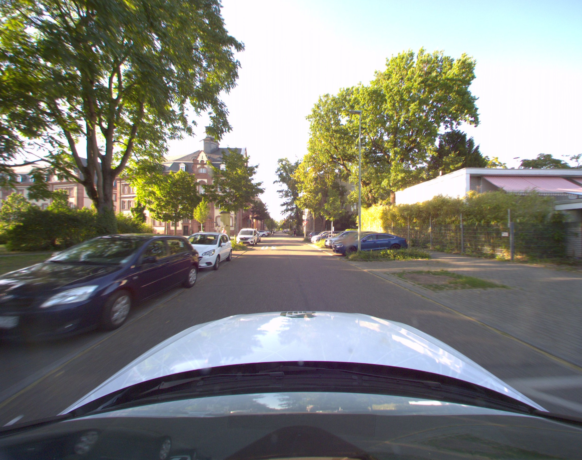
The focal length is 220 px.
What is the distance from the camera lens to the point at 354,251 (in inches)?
501

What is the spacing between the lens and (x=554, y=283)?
5950 millimetres

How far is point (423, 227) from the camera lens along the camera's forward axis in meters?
15.5

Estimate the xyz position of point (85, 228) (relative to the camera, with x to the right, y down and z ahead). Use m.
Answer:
(-13.46, 0.02, 14.00)

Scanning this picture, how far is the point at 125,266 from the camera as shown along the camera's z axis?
3.81m

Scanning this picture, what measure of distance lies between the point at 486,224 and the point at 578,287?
637cm

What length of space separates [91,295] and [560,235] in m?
16.2

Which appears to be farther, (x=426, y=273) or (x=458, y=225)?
(x=458, y=225)

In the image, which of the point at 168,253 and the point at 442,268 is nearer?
the point at 168,253

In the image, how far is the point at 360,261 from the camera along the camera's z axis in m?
10.9

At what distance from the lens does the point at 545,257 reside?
9789 millimetres

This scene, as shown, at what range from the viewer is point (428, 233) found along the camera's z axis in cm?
1528

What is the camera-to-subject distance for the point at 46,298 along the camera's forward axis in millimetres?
2898

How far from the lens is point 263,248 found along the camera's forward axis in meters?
19.1

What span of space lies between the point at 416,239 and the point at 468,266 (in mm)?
7912

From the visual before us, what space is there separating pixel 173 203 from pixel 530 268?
1469 inches

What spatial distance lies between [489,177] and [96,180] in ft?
93.5

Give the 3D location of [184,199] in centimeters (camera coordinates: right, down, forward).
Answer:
(-1675, -441, 3289)

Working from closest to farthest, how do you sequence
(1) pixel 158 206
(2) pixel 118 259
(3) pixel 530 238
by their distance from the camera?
1. (2) pixel 118 259
2. (3) pixel 530 238
3. (1) pixel 158 206

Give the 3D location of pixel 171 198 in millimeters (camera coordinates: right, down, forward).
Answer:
(-18174, -4397, 32095)

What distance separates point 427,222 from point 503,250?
16.8ft

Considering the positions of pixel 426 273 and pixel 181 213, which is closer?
pixel 426 273

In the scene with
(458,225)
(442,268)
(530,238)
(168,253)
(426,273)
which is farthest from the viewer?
(458,225)
